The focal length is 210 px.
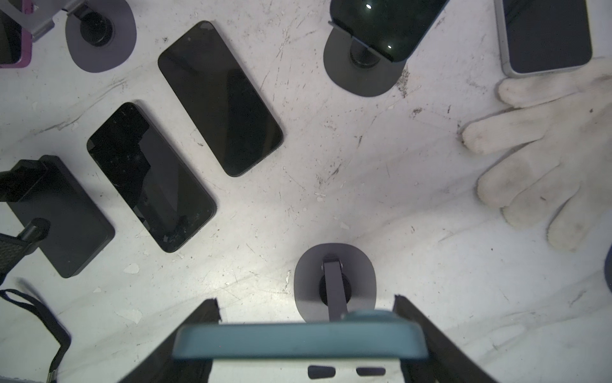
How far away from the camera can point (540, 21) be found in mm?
205

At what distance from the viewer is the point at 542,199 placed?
0.672 ft

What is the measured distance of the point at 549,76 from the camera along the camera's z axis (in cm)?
20.5

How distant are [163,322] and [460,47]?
40.8 cm

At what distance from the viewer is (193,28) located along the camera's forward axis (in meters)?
0.227

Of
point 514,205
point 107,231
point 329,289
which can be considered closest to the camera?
point 329,289

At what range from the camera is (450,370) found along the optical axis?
58mm

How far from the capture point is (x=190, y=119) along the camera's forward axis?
0.232 meters

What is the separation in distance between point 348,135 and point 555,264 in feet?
0.754

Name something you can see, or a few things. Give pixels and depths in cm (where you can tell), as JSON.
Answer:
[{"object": "phone stand", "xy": [335, 278], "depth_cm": 19.2}, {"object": "teal-cased phone", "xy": [298, 341]}]

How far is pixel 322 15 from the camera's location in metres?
0.226

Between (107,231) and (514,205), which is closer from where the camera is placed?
(514,205)

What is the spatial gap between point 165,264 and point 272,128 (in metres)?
0.177

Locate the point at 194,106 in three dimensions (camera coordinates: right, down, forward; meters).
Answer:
(-0.113, -0.080, 0.227)

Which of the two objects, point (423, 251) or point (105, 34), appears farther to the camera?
point (105, 34)

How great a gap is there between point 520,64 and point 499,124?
0.057m

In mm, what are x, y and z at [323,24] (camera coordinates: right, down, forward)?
(22, -160, 226)

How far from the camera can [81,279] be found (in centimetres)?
23.7
